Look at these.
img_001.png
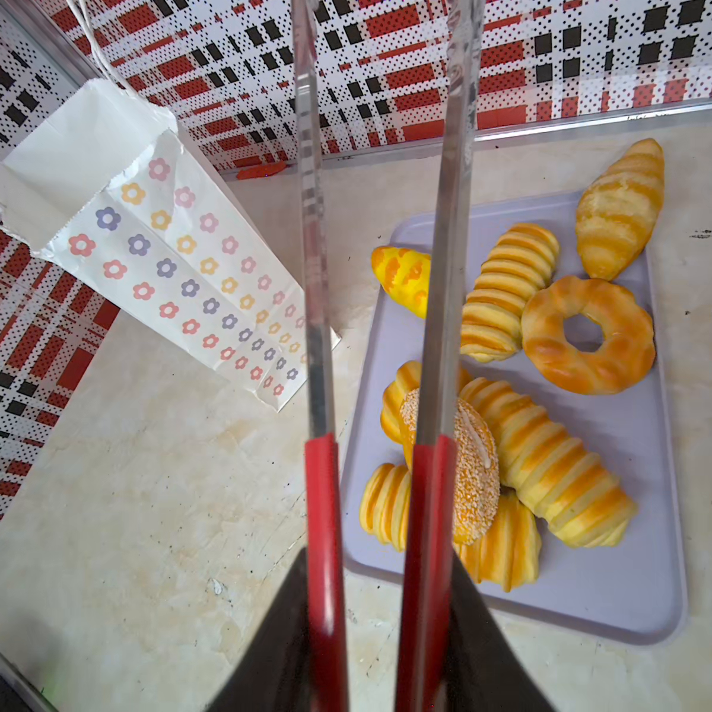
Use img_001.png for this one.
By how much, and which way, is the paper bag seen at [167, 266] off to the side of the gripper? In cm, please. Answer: 15.5 centimetres left, roughly.
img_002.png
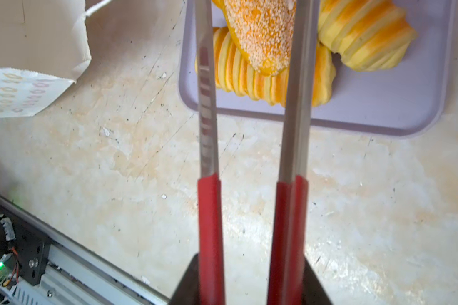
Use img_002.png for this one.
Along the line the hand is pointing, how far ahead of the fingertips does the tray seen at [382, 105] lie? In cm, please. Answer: Around 16.9 centimetres to go.
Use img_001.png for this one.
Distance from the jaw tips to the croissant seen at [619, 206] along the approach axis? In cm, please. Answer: The croissant seen at [619, 206]: 30.2 centimetres.
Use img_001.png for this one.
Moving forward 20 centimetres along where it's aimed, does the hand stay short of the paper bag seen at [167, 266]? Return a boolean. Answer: true
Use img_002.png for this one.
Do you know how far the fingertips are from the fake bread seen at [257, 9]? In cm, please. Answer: Distance is 17.0 centimetres.
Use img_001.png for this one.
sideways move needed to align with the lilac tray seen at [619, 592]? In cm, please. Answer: Close to 17.2 centimetres right.
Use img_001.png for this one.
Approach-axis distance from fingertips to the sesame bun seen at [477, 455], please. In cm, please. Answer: About 15.2 centimetres along the axis.
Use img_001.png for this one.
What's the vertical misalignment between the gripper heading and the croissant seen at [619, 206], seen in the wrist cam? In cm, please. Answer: Should be 3.3 centimetres up.
